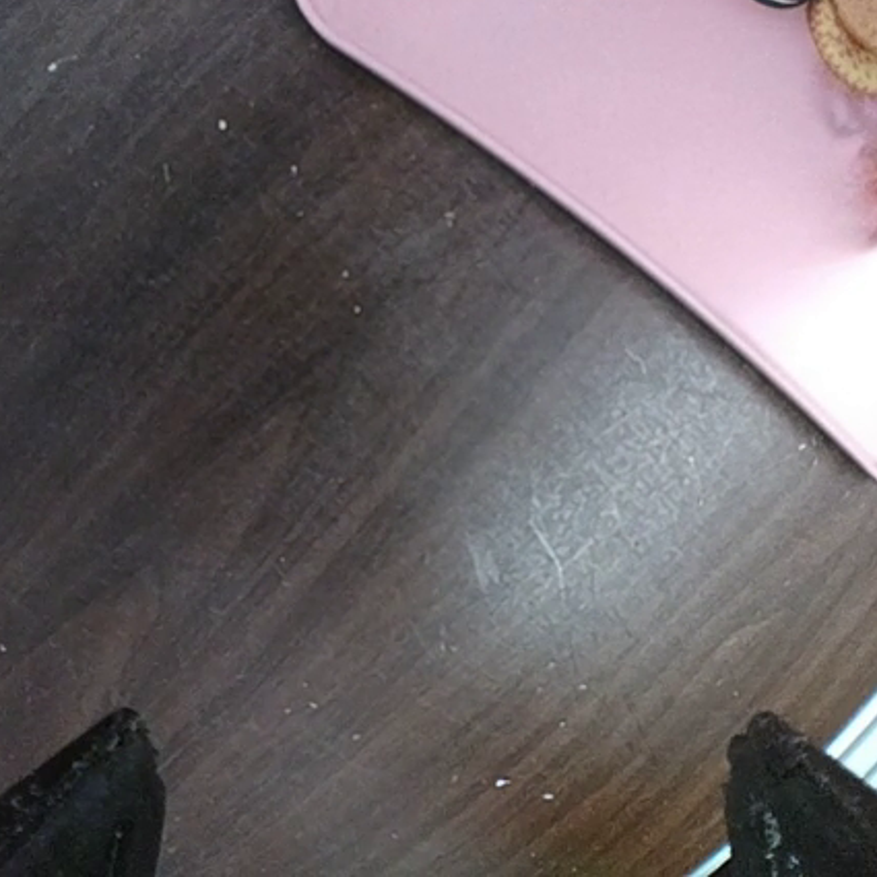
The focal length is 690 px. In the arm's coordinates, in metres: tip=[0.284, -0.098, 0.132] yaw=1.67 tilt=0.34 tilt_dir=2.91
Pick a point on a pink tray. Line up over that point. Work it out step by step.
Pink tray: pixel (673, 108)
Where the gripper would land: (400, 528)
Gap right in the picture ≈ 0.089 m
Gap up in the picture ≈ 0.138 m
Picture right, in the arm's axes = (cos(yaw), sin(yaw)) = (cos(1.67), sin(1.67)) = (-0.099, 0.995)
Picture up, in the arm's axes = (-sin(yaw), cos(yaw)) = (-0.995, -0.099)
Move = gap right × picture right + gap up × picture up = 0.089 × (-0.099, 0.995) + 0.138 × (-0.995, -0.099) = (-0.146, 0.075) m
New position = tip + move = (0.284, -0.098) + (-0.146, 0.075) = (0.138, -0.023) m
Length of the move = √((-0.146)² + 0.075²) = 0.164 m
Lined up to begin with (within 0.02 m)? 0.164 ≥ 0.02, so no
